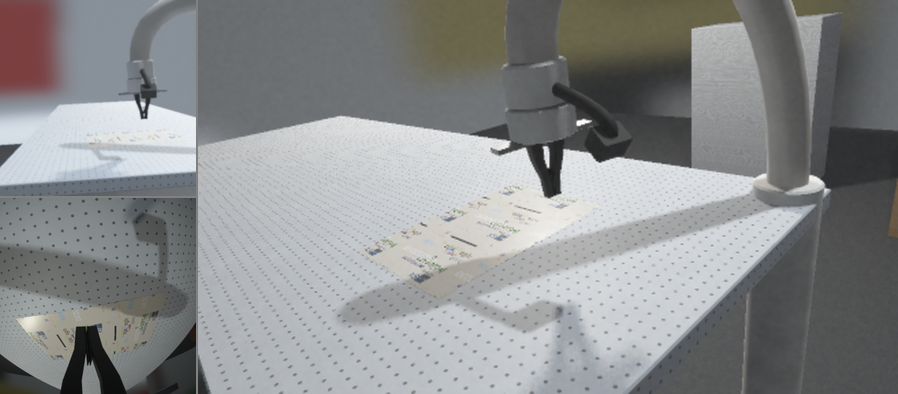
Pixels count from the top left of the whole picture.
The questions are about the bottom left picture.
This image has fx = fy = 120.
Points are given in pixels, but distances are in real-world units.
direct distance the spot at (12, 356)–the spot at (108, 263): 17.3 inches
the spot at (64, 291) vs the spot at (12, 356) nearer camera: the spot at (64, 291)
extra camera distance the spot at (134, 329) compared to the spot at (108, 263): 4.1 inches
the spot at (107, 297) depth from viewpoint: 7.5 inches
